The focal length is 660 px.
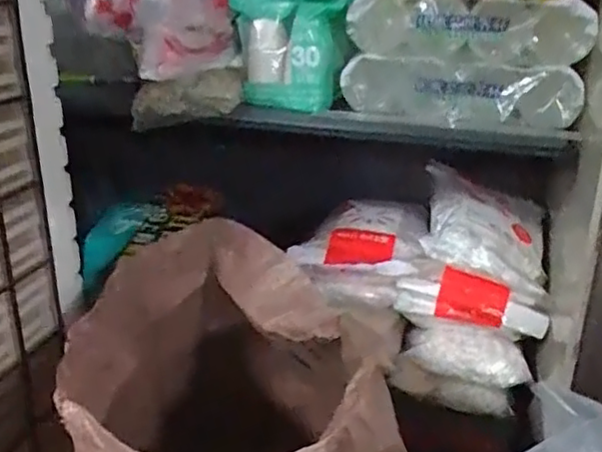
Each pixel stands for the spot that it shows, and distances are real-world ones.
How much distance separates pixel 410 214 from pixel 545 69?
325 millimetres

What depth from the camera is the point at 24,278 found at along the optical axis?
70.0 centimetres

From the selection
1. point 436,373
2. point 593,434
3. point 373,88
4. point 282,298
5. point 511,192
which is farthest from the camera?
point 511,192

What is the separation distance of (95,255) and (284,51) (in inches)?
17.29

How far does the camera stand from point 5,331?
681 millimetres

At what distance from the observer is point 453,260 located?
86.0 cm

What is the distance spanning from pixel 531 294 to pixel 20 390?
24.64 inches

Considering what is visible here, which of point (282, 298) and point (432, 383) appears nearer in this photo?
point (282, 298)

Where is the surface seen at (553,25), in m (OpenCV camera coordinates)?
(0.288, -0.228, 0.745)

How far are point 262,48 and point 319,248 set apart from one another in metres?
0.282

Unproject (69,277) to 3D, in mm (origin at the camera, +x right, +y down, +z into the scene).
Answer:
(-272, 60, 771)

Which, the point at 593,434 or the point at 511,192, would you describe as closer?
the point at 593,434

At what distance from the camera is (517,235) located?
883 mm

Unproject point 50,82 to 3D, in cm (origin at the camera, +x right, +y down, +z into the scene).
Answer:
(-27.6, -15.8, 71.7)

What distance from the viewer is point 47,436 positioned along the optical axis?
789 millimetres

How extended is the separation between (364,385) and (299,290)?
0.787ft

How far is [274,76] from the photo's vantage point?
31.85 inches

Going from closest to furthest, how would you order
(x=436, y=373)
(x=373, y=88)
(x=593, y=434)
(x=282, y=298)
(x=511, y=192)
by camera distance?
1. (x=593, y=434)
2. (x=282, y=298)
3. (x=373, y=88)
4. (x=436, y=373)
5. (x=511, y=192)

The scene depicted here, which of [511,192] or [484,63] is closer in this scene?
[484,63]

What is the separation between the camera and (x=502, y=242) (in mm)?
850

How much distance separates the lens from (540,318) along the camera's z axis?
0.861 metres

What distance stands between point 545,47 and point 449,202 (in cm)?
26.0

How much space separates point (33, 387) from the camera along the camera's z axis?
2.485ft
